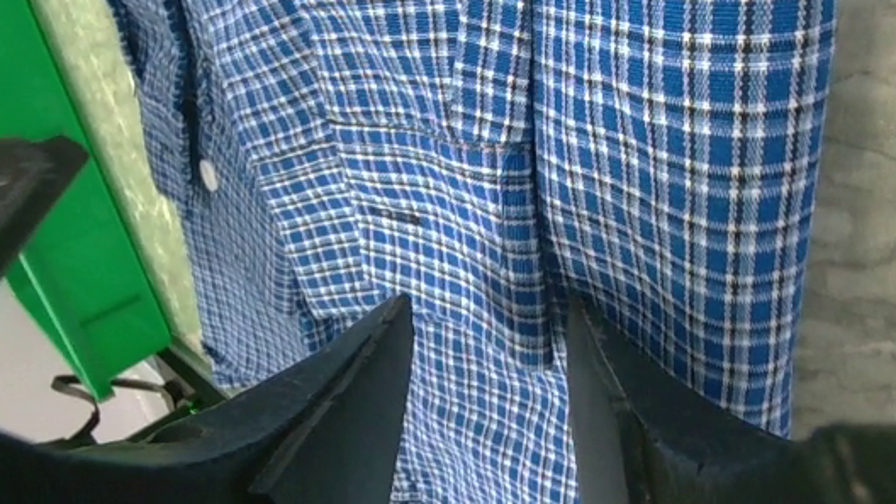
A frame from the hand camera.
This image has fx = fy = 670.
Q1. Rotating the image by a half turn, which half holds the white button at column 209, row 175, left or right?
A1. right

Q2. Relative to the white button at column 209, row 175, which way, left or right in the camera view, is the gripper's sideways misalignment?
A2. right

